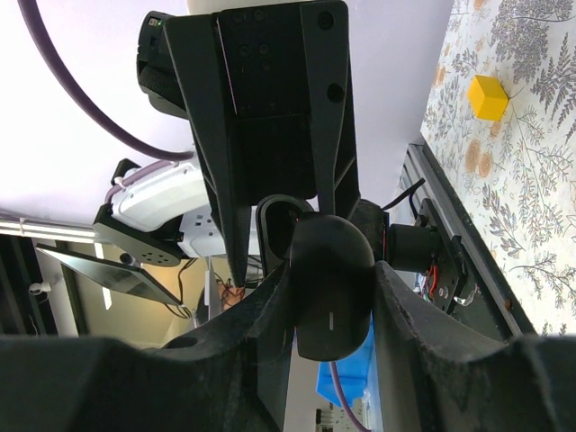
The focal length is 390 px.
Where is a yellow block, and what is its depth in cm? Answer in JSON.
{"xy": [490, 99], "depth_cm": 38.5}
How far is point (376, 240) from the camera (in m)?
0.480
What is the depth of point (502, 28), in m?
0.418
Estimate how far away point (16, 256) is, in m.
2.544
